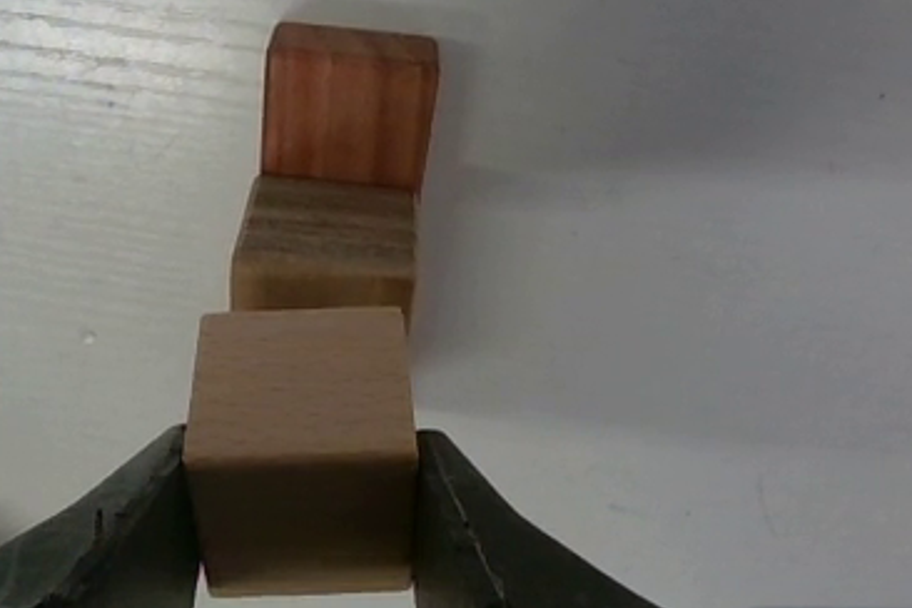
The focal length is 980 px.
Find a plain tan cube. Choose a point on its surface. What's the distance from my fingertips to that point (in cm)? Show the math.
Where the fingertips would meet: pixel (306, 453), depth ~ 14.9 cm
Plain tan cube: pixel (302, 412), depth ~ 13.5 cm
Forward = object depth - fingertip depth = 13.5 - 14.9 = -1.4 cm
Right of the fingertips ~ 0.0 cm
Down from the fingertips ~ -0.7 cm
Straight-line distance = sqrt(forward**2 + right**2 + down**2) = sqrt((-1.4)**2 + 0.0**2 + (-0.7)**2) = 1.6 cm
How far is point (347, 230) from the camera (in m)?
0.16
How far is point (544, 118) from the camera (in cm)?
18.4
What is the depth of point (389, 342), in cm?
14.4
